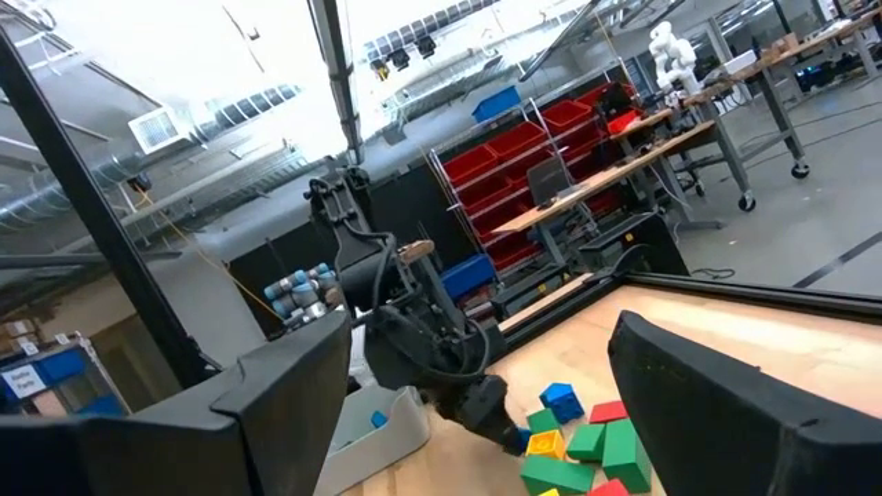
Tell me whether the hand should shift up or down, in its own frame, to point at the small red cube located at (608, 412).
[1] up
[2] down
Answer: 2
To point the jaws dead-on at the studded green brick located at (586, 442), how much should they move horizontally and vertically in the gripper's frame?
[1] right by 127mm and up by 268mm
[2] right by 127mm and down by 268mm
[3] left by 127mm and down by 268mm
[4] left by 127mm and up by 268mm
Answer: 2
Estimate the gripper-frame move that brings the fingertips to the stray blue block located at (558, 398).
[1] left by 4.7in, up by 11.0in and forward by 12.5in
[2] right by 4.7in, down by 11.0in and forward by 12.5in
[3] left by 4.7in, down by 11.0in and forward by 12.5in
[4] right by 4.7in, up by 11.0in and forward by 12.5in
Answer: 2
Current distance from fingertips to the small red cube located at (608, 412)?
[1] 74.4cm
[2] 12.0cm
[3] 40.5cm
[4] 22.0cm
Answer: 3
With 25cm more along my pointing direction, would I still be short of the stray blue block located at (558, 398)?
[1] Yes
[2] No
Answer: 1
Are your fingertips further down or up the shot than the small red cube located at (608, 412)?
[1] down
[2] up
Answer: 2
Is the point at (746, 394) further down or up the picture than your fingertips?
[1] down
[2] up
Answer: 1
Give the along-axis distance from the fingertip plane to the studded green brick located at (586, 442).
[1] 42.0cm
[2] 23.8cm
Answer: 2
